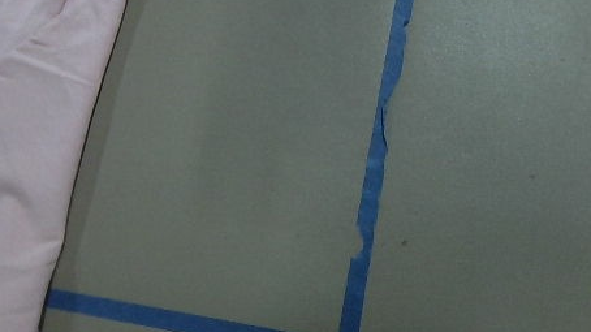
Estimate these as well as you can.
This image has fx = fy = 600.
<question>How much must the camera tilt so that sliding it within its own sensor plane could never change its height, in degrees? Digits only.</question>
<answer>14</answer>
